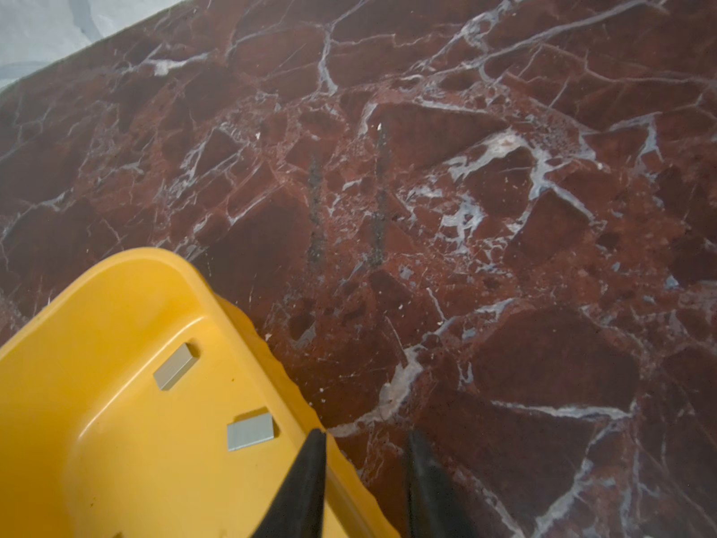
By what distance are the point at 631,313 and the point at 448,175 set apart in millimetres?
121

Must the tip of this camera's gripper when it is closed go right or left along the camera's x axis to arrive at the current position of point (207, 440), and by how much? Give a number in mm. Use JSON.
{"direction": "left", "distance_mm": 84}

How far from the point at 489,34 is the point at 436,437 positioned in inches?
10.56

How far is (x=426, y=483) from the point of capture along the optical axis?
0.069 metres

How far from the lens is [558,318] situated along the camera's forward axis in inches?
6.14

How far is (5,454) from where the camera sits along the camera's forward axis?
0.520 ft

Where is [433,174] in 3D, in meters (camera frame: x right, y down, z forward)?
(0.050, -0.059, 0.202)

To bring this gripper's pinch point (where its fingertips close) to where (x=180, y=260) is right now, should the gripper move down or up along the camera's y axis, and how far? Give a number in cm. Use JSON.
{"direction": "up", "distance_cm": 5.5}

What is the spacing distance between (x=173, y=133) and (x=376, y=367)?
0.269 meters

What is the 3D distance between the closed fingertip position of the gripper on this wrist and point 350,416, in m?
0.070

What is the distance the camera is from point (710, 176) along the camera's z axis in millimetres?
163

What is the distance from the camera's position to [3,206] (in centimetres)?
30.2

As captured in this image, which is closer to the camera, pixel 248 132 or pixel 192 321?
pixel 192 321

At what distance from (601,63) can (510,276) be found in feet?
0.516

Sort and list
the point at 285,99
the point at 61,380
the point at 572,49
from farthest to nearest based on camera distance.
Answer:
the point at 285,99 → the point at 572,49 → the point at 61,380

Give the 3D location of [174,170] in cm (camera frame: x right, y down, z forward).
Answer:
(-15.9, -7.9, 26.3)

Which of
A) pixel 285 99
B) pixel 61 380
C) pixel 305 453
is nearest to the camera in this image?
pixel 305 453

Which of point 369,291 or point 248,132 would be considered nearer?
point 369,291

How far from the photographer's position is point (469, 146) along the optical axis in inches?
8.01

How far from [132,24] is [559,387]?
56.8 cm

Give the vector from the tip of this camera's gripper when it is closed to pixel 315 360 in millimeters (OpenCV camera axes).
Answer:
(-25, -1, 81)

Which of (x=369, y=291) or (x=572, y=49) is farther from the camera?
(x=572, y=49)

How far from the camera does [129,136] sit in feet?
0.963

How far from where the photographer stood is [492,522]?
13.3 cm

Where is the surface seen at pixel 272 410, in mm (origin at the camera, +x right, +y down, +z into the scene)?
(-31, 48, 109)

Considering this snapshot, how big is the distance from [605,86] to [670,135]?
48 millimetres

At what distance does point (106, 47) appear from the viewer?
1.193 feet
